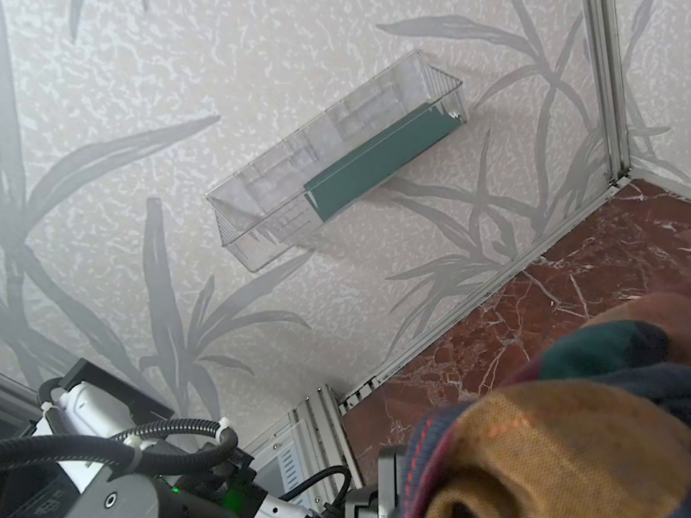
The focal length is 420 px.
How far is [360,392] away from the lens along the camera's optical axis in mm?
794

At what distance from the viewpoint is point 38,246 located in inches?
23.71

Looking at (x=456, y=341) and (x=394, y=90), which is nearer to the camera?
(x=394, y=90)

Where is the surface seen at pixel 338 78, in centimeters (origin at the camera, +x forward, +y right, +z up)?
(60.6, -0.3, 23.1)

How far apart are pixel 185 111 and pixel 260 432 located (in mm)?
559

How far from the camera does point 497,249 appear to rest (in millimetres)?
821

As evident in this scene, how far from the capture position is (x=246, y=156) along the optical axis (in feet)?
2.031

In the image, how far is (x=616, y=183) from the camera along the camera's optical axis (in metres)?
0.770

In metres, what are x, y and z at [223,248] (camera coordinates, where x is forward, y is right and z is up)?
(0.666, -0.174, 0.012)

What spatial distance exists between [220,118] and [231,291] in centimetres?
24.5

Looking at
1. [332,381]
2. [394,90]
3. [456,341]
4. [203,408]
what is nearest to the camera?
[394,90]

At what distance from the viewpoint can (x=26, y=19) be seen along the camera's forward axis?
0.504 meters

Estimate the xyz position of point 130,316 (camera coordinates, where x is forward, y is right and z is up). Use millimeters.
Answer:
(675, -307, -83)

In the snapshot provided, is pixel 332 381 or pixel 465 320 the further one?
pixel 332 381

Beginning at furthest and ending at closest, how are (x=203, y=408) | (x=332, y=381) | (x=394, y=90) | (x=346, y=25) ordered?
(x=332, y=381) → (x=203, y=408) → (x=394, y=90) → (x=346, y=25)

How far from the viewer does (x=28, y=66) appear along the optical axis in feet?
1.711

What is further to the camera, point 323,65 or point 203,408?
point 203,408

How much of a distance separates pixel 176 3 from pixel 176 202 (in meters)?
0.222

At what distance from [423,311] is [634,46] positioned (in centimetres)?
56.3

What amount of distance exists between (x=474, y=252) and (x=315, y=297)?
0.321 metres

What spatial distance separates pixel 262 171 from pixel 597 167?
0.653 metres

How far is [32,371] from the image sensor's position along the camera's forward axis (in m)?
0.671

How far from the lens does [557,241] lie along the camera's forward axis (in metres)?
0.744
